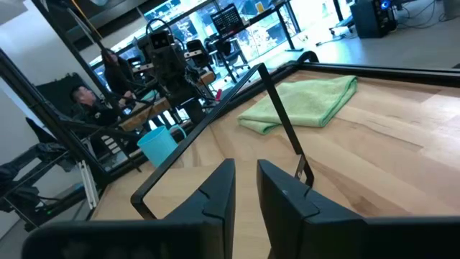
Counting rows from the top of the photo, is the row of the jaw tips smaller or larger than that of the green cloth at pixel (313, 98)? The row number is larger for the jaw tips.
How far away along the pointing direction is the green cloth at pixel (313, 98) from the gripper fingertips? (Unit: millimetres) 406 mm along the approach axis.
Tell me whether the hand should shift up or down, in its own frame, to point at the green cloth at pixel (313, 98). Move the gripper down.
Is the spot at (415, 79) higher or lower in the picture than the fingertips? The spot at (415, 79) is higher in the picture.
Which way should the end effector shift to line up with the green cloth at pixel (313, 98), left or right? My answer: right.
